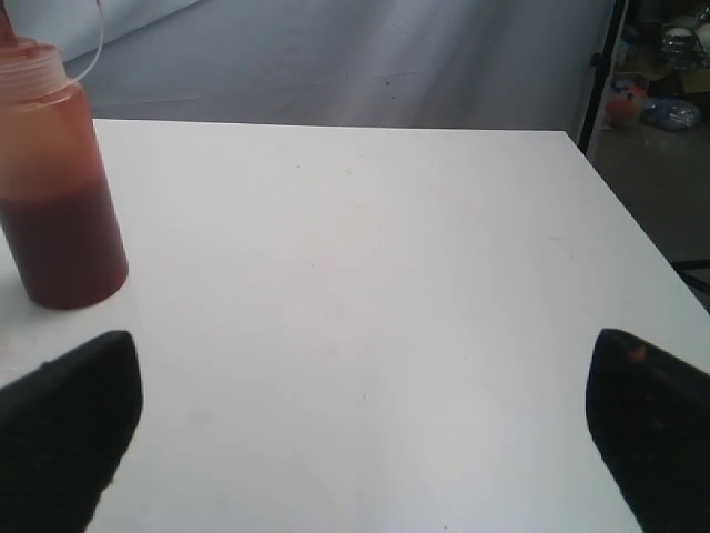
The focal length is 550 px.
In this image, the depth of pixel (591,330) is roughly 39.1 cm.
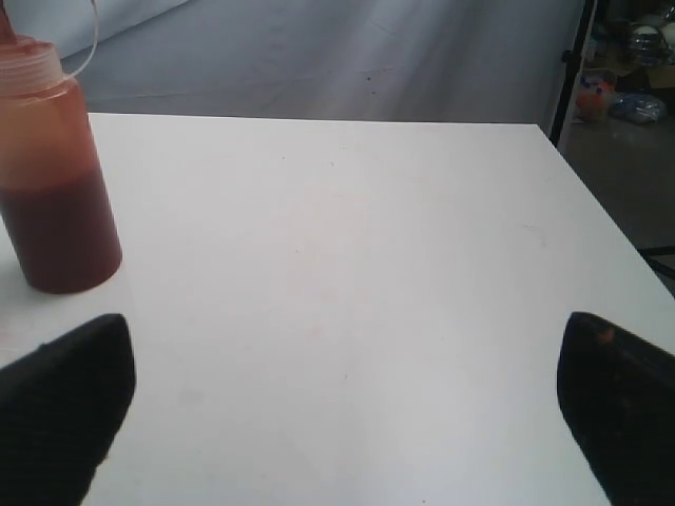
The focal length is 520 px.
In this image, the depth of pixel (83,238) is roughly 37.7 cm.
